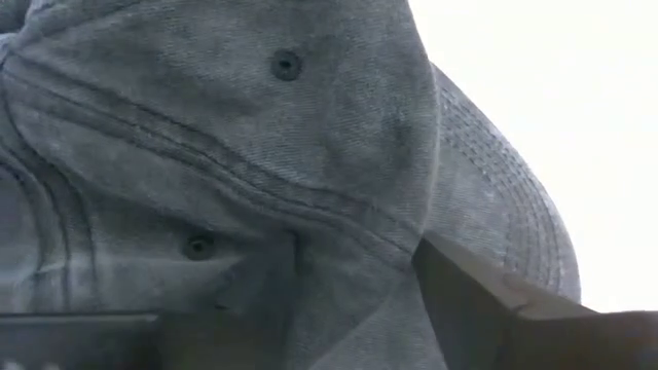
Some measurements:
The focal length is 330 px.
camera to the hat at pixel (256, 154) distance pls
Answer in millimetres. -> 89
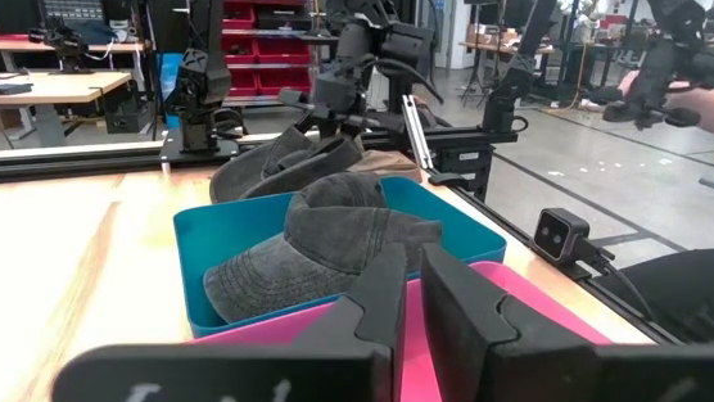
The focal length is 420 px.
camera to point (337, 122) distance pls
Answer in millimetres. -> 587
